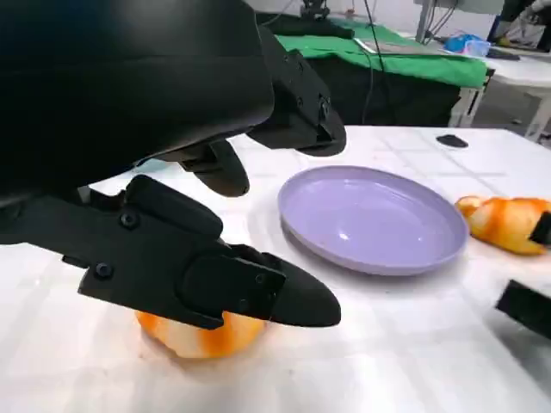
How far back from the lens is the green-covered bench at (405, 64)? About 86.5 centimetres
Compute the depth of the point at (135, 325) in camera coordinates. About 23.9 centimetres
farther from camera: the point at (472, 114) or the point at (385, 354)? The point at (472, 114)
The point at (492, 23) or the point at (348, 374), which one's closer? The point at (348, 374)
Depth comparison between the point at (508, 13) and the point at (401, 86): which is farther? The point at (508, 13)
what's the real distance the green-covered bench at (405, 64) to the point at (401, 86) About 5.3 centimetres
